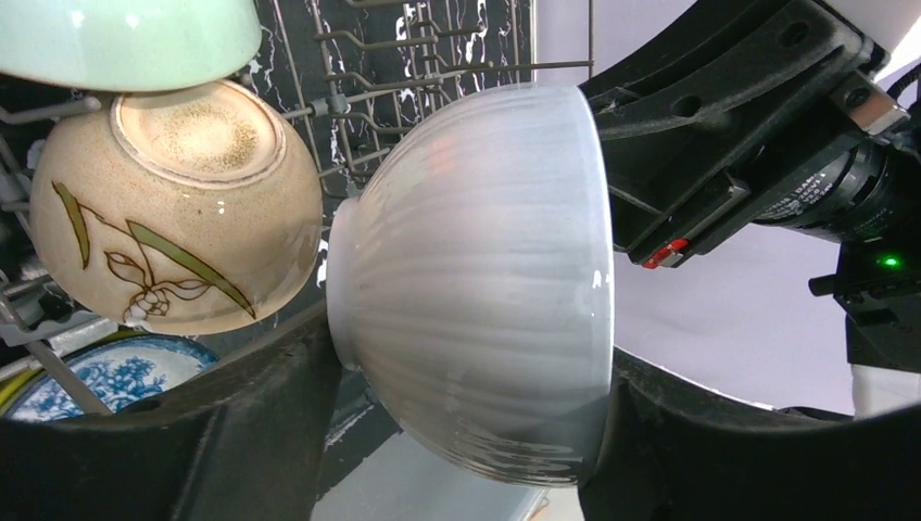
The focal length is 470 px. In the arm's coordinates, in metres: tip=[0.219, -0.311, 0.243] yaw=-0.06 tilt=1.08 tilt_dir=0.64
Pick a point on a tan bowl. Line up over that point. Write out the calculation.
Tan bowl: at (177, 208)
Where the gripper would land: (278, 274)
Error right in the image ≈ -0.037 m
Error up in the image ≈ 0.033 m
Image right, in the arm's axes = (cos(yaw), sin(yaw)) = (cos(-0.06), sin(-0.06)) = (0.998, -0.060)
Image up, in the arm's axes = (-sin(yaw), cos(yaw)) = (0.060, 0.998)
Move = error right × image right + error up × image up = -0.037 × (0.998, -0.060) + 0.033 × (0.060, 0.998) = (-0.035, 0.035) m
Target = tip + move = (0.219, -0.311) + (-0.035, 0.035) = (0.184, -0.276) m
Length of the move = √((-0.035)² + 0.035²) = 0.049 m
Lined up before moving (within 0.02 m)? 0.049 ≥ 0.02, so no
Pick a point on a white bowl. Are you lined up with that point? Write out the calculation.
White bowl: at (471, 261)
Where the gripper would land: (278, 274)
Error right in the image ≈ -0.036 m (as if seen from straight overhead; perspective puts the point's pixel right of the landing spot)
Error up in the image ≈ 0.033 m
Image right, in the arm's axes = (cos(yaw), sin(yaw)) = (cos(-0.06), sin(-0.06)) = (0.998, -0.060)
Image up, in the arm's axes = (-sin(yaw), cos(yaw)) = (0.060, 0.998)
Move = error right × image right + error up × image up = -0.036 × (0.998, -0.060) + 0.033 × (0.060, 0.998) = (-0.034, 0.035) m
Target = tip + move = (0.219, -0.311) + (-0.034, 0.035) = (0.185, -0.276) m
Length of the move = √((-0.034)² + 0.035²) = 0.049 m
Lined up (within 0.02 m)? 0.049 ≥ 0.02, so no
